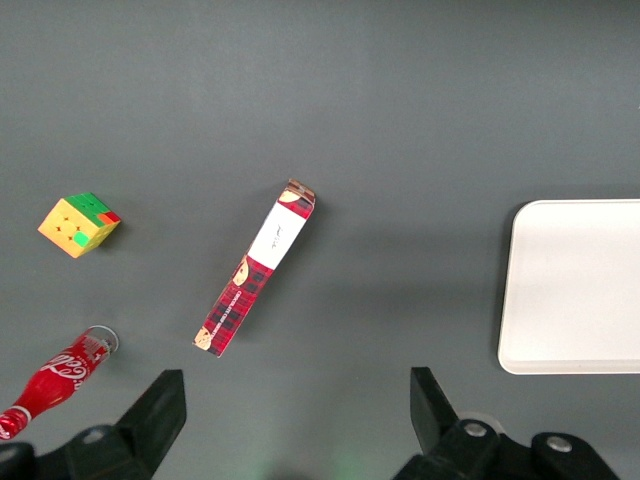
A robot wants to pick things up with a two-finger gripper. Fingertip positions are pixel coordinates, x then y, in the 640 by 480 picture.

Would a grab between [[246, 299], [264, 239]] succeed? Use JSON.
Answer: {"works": false, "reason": "too_narrow"}

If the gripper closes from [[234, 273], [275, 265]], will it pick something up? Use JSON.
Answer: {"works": false, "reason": "too_narrow"}

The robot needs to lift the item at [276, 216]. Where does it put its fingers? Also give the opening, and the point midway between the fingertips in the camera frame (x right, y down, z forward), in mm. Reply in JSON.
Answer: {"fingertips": [[235, 258], [275, 281]], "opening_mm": 57, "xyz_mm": [-84, 31, 487]}

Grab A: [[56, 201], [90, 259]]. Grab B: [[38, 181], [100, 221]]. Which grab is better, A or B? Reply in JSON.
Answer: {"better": "A", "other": "finger_hits_object"}

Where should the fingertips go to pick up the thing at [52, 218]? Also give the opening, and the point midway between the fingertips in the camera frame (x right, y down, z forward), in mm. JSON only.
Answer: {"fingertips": [[55, 201], [114, 241]], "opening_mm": 88, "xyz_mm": [-310, -31, 504]}

